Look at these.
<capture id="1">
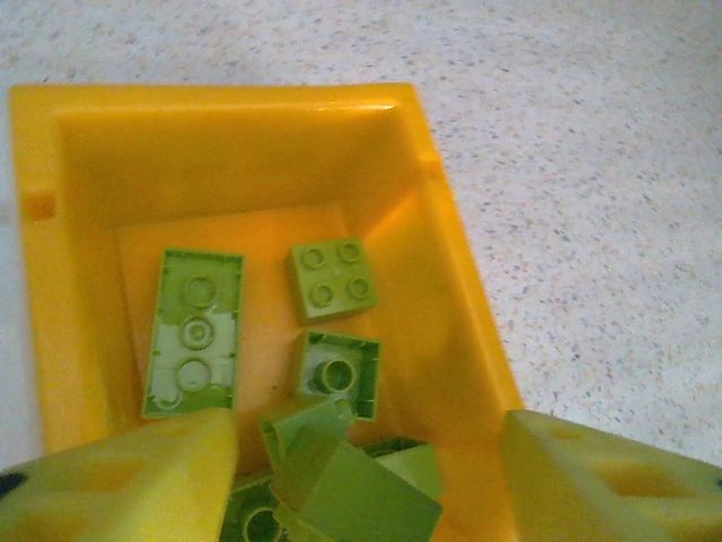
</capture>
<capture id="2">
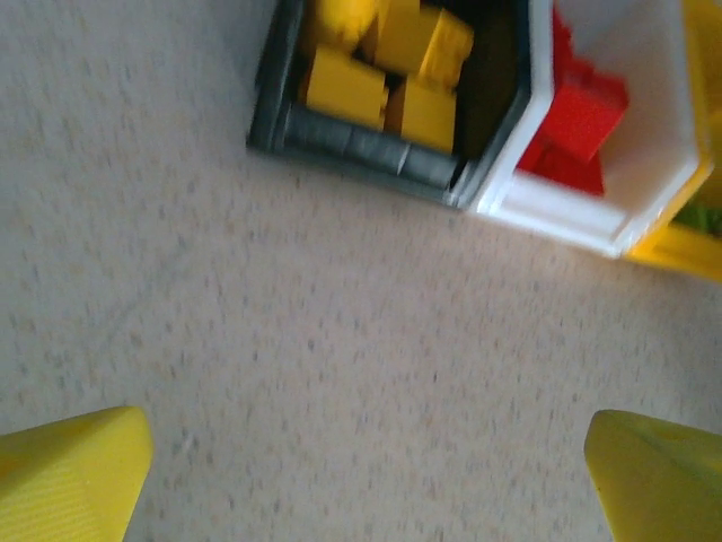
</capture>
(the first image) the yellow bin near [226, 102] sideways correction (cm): 4 left
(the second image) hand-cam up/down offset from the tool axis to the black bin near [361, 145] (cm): 3 up
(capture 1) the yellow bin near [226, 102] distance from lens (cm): 13
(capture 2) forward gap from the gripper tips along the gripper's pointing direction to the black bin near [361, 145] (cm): 15
